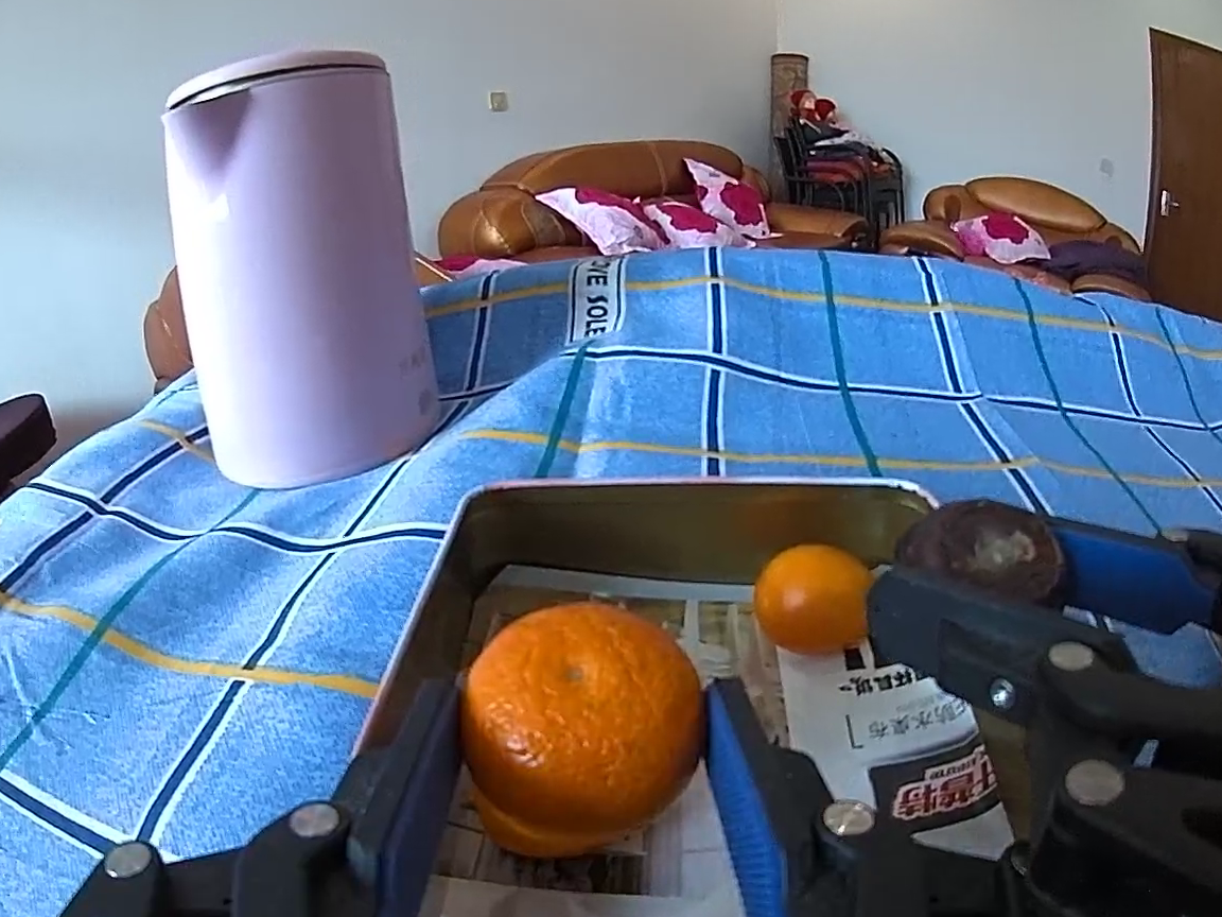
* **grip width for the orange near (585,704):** 4.2 centimetres
